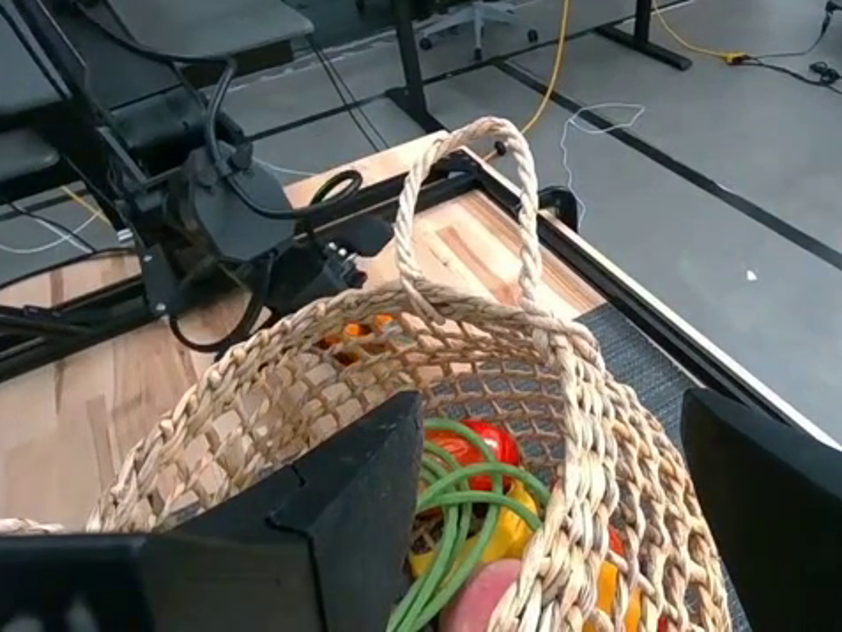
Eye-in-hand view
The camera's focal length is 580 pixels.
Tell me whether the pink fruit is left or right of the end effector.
left
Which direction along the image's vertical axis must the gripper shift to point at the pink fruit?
down
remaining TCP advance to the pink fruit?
6 in
